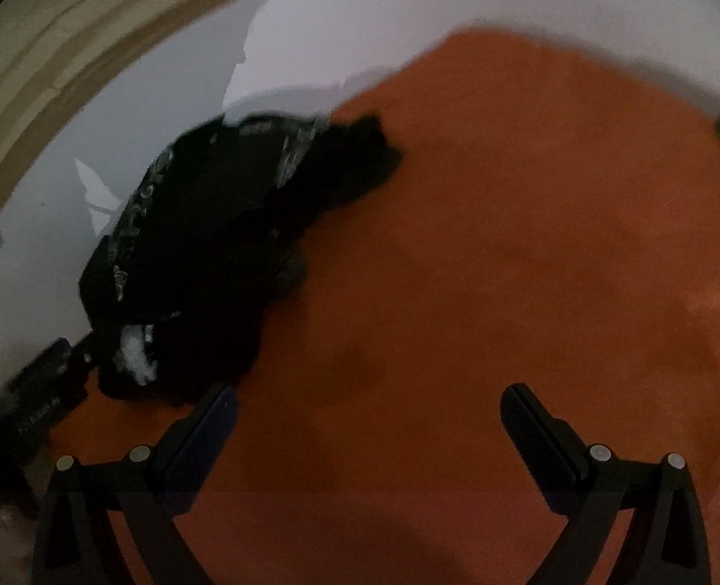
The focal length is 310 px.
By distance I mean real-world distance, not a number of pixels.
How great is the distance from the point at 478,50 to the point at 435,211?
0.60 metres

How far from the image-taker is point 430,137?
1.508ft

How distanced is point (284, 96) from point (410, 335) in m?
0.51

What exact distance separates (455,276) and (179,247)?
1.093 feet

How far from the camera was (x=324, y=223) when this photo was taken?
1.402ft

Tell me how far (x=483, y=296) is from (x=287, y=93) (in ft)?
1.72

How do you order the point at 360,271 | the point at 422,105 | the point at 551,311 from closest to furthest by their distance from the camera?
the point at 551,311
the point at 360,271
the point at 422,105

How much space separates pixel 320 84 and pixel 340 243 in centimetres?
40.6

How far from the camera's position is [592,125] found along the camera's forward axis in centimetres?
38.0

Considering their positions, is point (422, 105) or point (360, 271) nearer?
point (360, 271)

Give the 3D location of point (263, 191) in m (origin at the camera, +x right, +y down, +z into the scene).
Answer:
(-0.119, -0.124, 0.354)

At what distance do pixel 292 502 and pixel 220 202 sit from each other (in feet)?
1.17

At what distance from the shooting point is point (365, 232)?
0.40 metres

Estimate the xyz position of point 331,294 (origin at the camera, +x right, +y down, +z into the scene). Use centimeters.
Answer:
(-3.4, 0.2, 36.7)

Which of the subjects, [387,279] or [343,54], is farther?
[343,54]

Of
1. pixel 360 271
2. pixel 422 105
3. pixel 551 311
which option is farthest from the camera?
pixel 422 105

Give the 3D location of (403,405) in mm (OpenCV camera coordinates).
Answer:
(42, 109, 285)

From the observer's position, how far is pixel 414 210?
1.296ft

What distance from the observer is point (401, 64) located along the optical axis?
627mm

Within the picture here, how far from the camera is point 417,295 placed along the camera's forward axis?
1.106 ft

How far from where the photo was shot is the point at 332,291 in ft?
1.21

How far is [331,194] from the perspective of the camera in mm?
406

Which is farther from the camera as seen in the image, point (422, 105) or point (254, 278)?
point (422, 105)
